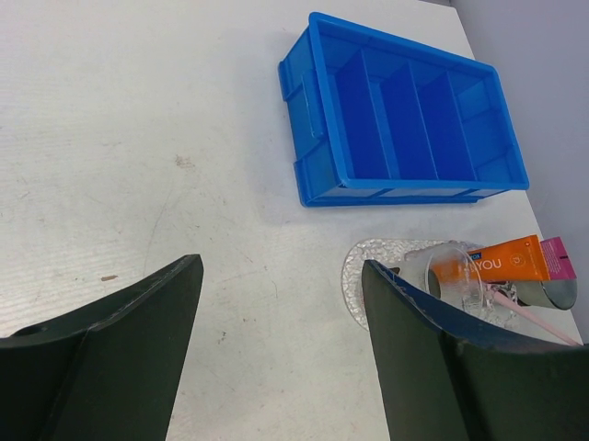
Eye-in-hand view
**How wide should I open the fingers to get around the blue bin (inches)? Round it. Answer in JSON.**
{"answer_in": 8}

